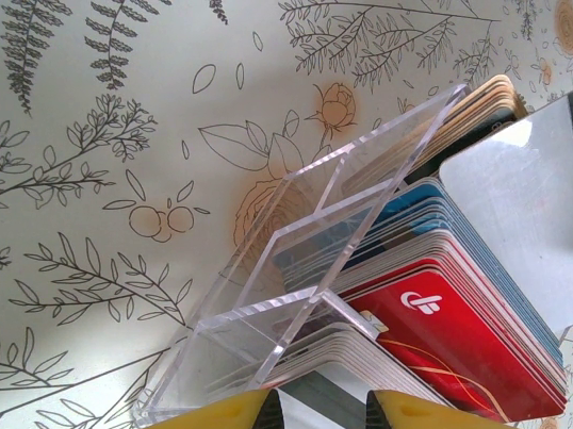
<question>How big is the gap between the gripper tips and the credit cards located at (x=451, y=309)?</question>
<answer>Approx. 4.0 cm.</answer>
